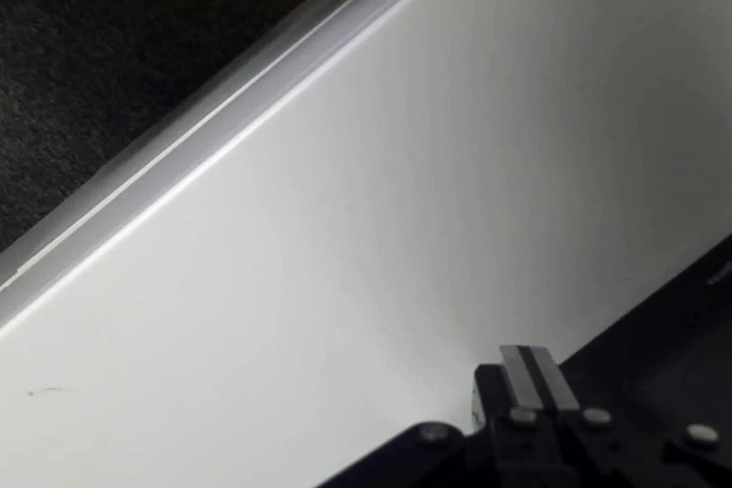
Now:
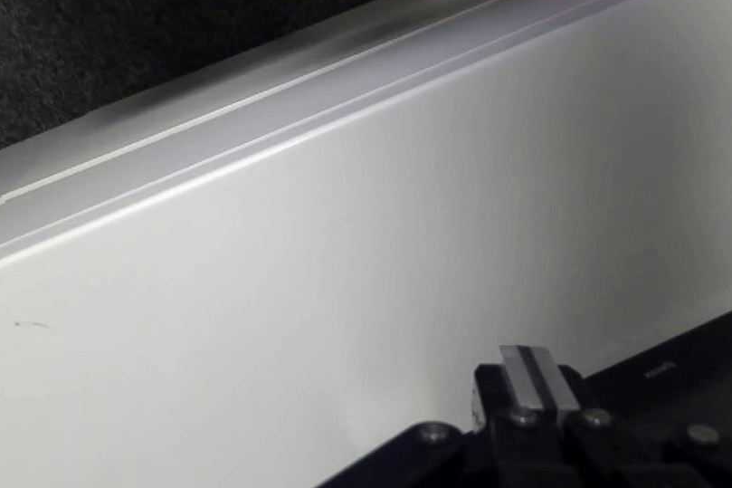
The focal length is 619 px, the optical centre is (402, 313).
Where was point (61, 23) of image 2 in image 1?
[56, 90]
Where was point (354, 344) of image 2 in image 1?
[379, 328]
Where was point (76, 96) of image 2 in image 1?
[89, 155]
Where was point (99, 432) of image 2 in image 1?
[148, 479]
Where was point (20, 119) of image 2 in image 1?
[46, 192]
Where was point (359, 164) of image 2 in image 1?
[325, 135]
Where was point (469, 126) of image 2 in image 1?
[433, 59]
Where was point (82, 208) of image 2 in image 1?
[69, 261]
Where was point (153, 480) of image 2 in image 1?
out of view
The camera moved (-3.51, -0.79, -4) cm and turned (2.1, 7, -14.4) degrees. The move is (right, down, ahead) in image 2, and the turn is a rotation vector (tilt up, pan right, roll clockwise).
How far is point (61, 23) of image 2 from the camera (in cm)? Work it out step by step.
Match in image 1: (56, 90)
Lens distortion: small
Corrected for the turn = (56, 90) rotated by (-2.1, -7, 14.4) degrees = (26, 7)
Shift in x = 26 - 61 = -35 px
Pixels from centre = 26 - 402 = -376 px
Depth = (focal length · move right - pixels from centre · move ahead) / shift = (619 · (-3.51) - (-376) · (-4)) / (-35) = (-2172.69 - 1504) / (-35) = -3676.69 / (-35) = 105.0 cm
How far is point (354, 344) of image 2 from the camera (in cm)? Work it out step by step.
Match in image 1: (379, 328)
Lens distortion: small
Corrected for the turn = (379, 328) rotated by (-2.1, -7, 14.4) degrees = (297, 335)
Shift in x = 297 - 354 = -57 px
Pixels from centre = 297 - 402 = -105 px
Depth = (focal length · move right - pixels from centre · move ahead) / shift = (619 · (-3.51) - (-105) · (-4)) / (-57) = (-2172.69 - 420) / (-57) = -2592.69 / (-57) = 45.5 cm
